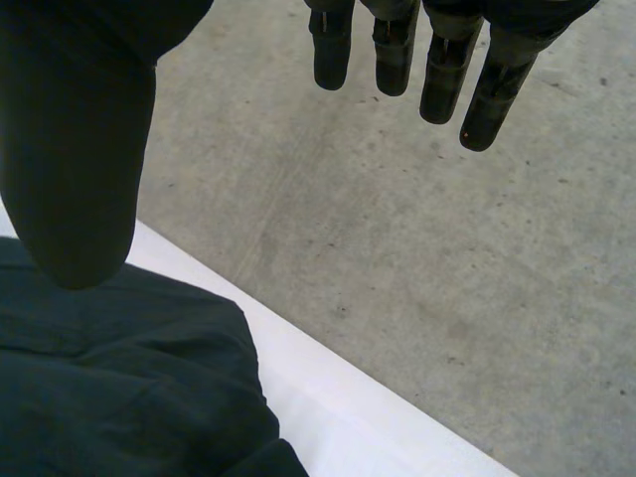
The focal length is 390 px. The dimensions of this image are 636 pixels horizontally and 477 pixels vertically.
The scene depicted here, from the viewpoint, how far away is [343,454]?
48.1 cm

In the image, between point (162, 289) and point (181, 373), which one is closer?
point (181, 373)

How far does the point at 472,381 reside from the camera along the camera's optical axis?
0.66 meters

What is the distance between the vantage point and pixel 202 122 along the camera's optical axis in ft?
2.49

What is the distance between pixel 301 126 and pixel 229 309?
1.144 ft

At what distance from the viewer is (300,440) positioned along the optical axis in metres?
0.47

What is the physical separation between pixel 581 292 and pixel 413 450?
0.35m

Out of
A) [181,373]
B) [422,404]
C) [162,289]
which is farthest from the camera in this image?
[422,404]

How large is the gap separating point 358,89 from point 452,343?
1.515ft

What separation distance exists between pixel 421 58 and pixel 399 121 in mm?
106

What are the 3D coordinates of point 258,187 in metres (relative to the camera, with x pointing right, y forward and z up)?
(-0.104, 0.735, 0.090)

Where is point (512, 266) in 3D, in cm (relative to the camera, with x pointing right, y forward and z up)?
(31.8, 62.7, -5.1)

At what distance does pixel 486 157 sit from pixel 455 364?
0.35 metres

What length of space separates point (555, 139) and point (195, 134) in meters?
0.63

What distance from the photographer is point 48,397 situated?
27.1 centimetres

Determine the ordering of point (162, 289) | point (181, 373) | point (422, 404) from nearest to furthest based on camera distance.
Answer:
point (181, 373) → point (162, 289) → point (422, 404)

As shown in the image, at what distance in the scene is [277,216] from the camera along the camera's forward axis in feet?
2.39

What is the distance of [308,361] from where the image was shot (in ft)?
2.13

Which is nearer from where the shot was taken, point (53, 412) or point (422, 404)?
point (53, 412)

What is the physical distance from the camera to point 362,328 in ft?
2.30

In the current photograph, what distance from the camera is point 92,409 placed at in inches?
11.01

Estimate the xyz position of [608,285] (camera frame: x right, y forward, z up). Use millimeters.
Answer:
(449, 591, -77)

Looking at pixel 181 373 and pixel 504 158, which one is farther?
pixel 504 158
